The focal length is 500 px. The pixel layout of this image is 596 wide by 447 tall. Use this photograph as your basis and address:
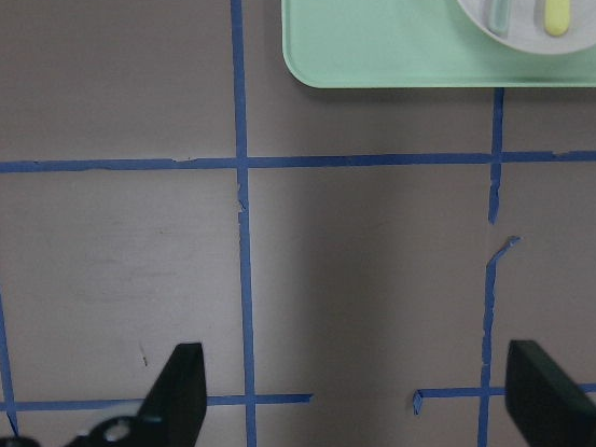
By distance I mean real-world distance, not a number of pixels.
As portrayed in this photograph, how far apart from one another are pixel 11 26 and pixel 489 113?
1.419 ft

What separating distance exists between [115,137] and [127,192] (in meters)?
0.050

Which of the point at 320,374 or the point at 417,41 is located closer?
the point at 417,41

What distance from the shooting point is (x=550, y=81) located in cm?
45.3

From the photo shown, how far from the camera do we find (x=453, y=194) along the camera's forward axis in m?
0.472

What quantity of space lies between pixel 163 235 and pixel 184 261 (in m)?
0.031

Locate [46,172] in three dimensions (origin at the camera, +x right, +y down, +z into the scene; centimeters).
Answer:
(-22.8, -4.6, 46.8)

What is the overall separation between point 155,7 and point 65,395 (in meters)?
0.379

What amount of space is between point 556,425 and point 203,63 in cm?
41.8

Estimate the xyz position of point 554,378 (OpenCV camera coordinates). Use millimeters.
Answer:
(60, 37, 116)

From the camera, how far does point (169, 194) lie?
0.470m

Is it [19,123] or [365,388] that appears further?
[365,388]

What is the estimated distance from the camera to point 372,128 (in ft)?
1.520

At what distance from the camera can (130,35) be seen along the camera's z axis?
0.452 m

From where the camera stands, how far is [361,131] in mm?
464

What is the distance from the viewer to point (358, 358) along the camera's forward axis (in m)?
0.499

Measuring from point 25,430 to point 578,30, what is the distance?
0.650 meters

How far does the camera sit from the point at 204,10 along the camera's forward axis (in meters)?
0.448

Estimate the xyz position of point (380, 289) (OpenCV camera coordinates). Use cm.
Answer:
(8.1, 6.4, 48.8)

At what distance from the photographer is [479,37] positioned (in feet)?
1.467

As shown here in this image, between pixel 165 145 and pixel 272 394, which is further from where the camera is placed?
pixel 272 394
